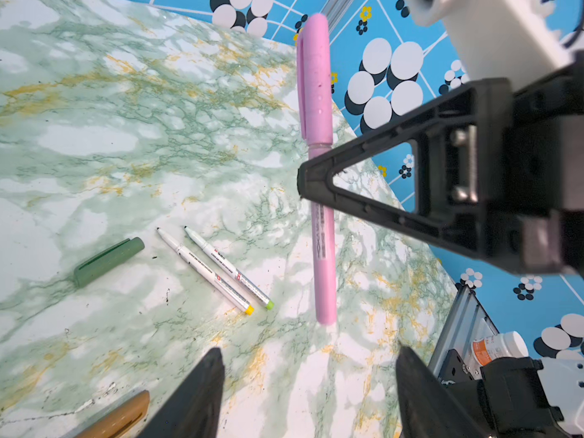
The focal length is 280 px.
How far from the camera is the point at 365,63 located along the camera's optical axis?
695 mm

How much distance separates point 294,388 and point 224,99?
1.317 feet

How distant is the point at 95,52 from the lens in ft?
1.18

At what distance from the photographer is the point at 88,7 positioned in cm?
38.5

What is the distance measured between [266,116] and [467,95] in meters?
0.45

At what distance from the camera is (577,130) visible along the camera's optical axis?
0.08 metres

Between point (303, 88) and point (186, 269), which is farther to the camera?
point (186, 269)

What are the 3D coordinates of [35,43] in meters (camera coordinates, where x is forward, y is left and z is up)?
(0.319, 0.284, 0.182)

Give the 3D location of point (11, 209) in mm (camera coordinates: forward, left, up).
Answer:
(247, 229, 9)

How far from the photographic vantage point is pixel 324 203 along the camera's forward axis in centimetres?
12.6

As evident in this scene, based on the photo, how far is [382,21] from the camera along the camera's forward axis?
647mm

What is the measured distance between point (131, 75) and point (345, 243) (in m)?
0.39

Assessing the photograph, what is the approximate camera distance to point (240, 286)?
0.33 m

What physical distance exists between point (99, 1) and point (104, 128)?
223 millimetres

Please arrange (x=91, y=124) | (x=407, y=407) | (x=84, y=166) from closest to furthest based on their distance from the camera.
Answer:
1. (x=407, y=407)
2. (x=84, y=166)
3. (x=91, y=124)

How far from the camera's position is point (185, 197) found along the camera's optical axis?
1.121 ft

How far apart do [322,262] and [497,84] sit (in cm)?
9.6

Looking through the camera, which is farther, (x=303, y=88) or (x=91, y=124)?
(x=91, y=124)

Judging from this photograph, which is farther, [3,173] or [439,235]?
[3,173]

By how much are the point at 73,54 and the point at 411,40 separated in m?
0.64

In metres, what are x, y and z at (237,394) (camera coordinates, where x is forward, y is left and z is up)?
(0.282, 0.049, -0.154)

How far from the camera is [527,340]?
611 millimetres

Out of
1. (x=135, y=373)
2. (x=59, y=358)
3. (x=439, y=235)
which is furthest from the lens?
(x=135, y=373)
